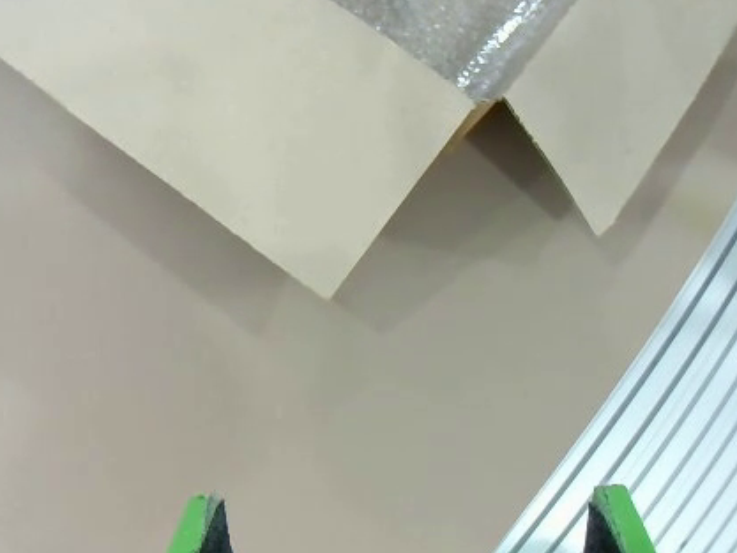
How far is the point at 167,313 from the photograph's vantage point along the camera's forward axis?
0.384m

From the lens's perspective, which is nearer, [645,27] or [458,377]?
[645,27]

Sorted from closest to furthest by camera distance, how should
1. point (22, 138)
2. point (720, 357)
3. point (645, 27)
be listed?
point (645, 27) → point (22, 138) → point (720, 357)

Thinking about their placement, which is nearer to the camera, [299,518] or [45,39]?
[45,39]

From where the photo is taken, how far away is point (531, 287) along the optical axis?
40.0cm

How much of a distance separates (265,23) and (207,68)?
3.9cm

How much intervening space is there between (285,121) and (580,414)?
0.260m

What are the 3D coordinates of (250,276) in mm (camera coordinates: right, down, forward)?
(-73, -1, 389)

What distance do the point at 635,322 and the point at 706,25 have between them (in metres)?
0.207

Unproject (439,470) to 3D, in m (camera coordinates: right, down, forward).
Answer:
(0.044, 0.122, 0.391)

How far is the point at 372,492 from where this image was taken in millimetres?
387

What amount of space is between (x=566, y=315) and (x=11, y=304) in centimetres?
36.3

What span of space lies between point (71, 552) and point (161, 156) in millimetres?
265

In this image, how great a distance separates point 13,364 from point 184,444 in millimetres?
128

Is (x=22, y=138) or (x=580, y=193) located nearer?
(x=580, y=193)

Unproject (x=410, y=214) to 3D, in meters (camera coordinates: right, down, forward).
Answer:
(0.026, -0.039, 0.398)

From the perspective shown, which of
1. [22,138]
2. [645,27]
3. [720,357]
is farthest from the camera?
[720,357]

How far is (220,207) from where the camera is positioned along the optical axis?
33.8cm

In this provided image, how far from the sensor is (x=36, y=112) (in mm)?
383

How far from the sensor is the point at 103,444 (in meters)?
0.377

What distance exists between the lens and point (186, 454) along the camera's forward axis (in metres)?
0.381

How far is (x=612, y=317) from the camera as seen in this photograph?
0.403 meters

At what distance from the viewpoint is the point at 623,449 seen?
0.546 m
